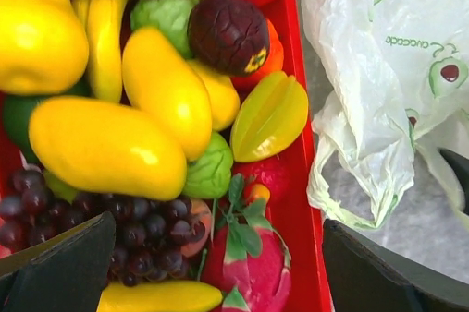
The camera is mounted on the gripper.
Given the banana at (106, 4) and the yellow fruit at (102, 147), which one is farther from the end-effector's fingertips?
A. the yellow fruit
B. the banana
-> B
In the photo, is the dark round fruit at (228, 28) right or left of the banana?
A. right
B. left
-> A
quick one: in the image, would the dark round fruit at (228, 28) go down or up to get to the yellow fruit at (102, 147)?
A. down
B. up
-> A
